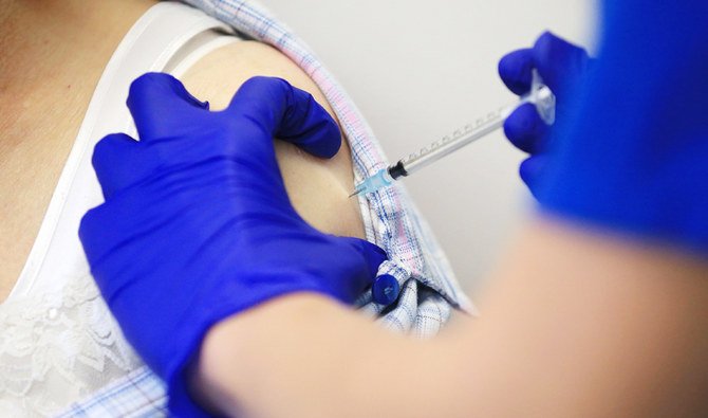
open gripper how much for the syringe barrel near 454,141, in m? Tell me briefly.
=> Around 0.008 metres across.
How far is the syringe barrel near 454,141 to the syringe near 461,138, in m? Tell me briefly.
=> Approximately 0.004 metres.
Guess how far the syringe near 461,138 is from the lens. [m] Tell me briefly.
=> It's roughly 0.423 metres from the lens.
